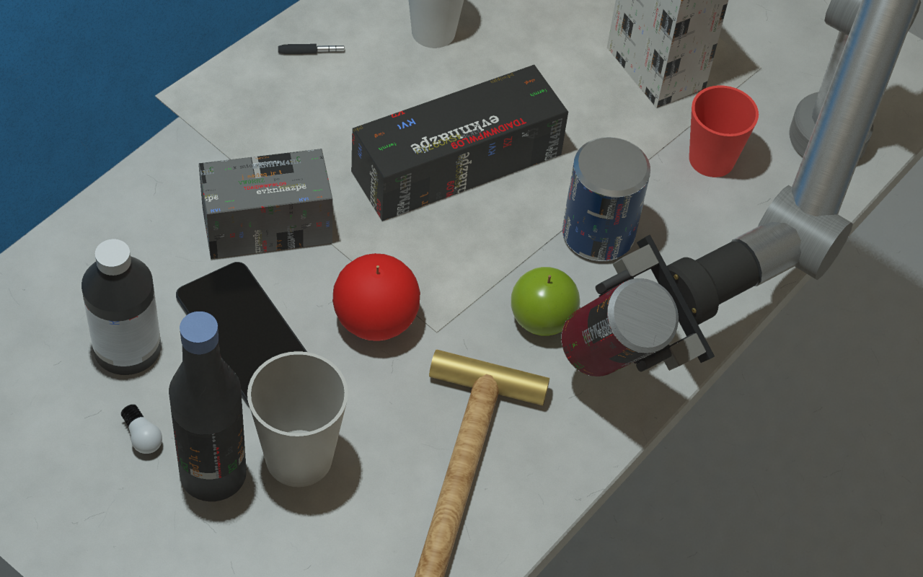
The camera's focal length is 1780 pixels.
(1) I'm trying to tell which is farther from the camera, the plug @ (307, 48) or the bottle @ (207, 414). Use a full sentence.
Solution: Of the plug @ (307, 48) and the bottle @ (207, 414), the more distant from the viewpoint is the plug.
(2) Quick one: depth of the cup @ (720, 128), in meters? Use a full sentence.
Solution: In this image, the depth of the cup @ (720, 128) is roughly 1.85 m.
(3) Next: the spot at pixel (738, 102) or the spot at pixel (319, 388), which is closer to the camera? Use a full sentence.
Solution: Of the spot at pixel (738, 102) and the spot at pixel (319, 388), the shallower in depth is the spot at pixel (319, 388).
